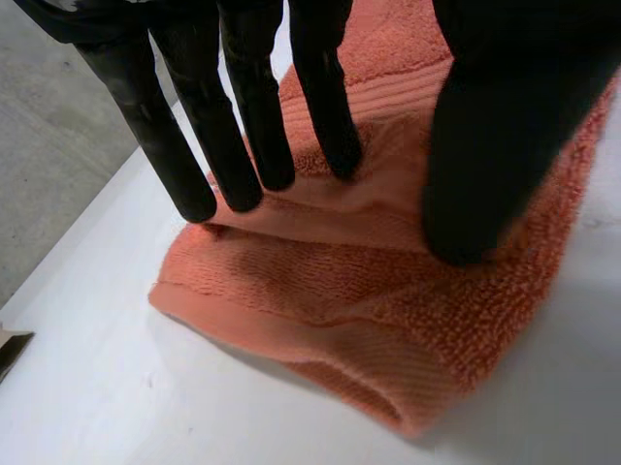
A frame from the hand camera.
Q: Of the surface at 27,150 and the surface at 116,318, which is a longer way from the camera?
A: the surface at 27,150
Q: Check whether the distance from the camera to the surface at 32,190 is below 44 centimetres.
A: nope
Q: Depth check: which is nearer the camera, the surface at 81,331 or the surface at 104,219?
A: the surface at 81,331
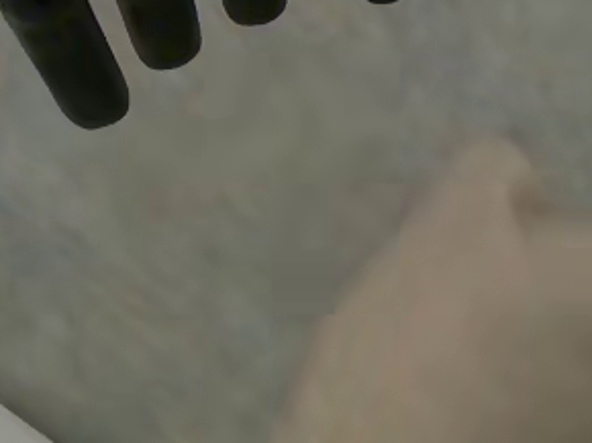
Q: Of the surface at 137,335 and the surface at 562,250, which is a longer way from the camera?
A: the surface at 137,335
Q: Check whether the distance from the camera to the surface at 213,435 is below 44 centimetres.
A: nope
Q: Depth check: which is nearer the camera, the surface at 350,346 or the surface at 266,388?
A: the surface at 350,346
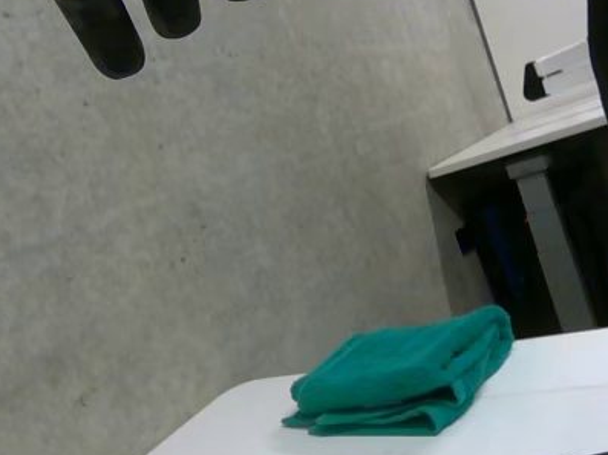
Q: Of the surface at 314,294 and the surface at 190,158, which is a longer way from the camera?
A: the surface at 314,294
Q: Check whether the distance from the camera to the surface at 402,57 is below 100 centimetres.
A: nope
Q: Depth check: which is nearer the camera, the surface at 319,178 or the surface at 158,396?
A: the surface at 158,396
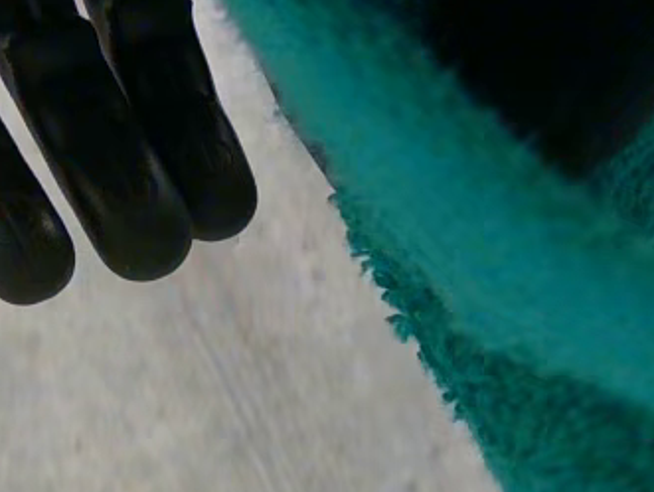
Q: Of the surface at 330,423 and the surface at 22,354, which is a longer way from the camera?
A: the surface at 330,423
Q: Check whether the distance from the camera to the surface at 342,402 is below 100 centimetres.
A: yep
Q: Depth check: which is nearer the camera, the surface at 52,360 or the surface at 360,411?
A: the surface at 52,360
